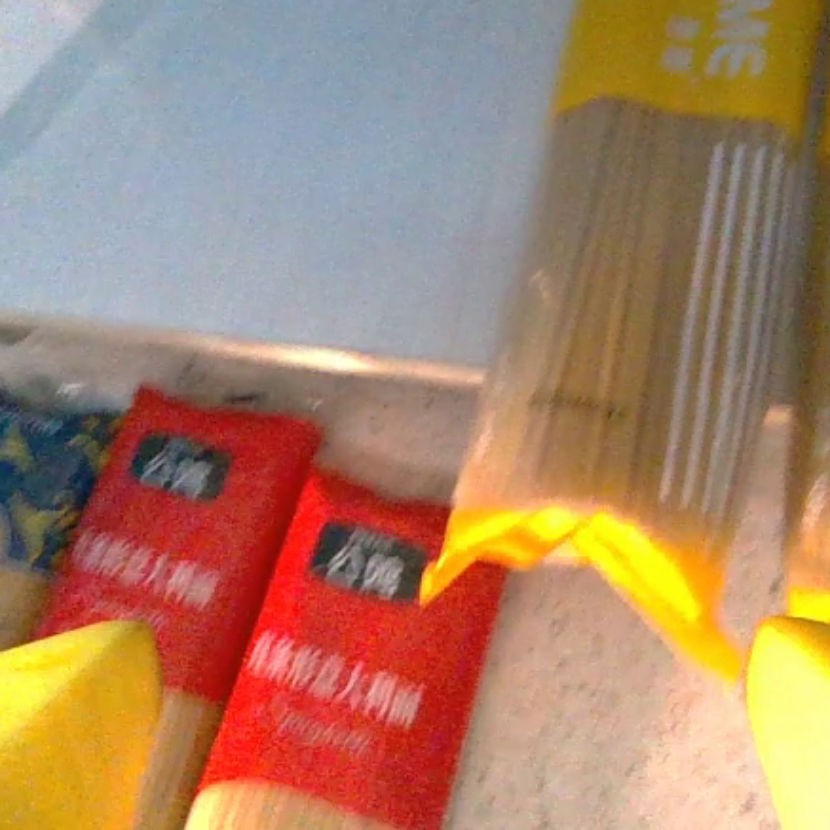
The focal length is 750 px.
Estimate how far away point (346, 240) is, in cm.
26.1
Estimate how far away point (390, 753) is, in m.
0.230
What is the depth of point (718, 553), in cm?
17.9
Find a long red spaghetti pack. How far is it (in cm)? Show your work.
Location: (350, 705)
Opposite edges: (250, 648), (470, 714)
Size in pixels = sqrt((470 - 250)^2 + (714 - 648)^2) = 230 px
True size ≈ 7.7 cm
Depth = focal length * true size / size in pixels = 750 * 7.7 / 230 = 25.1 cm
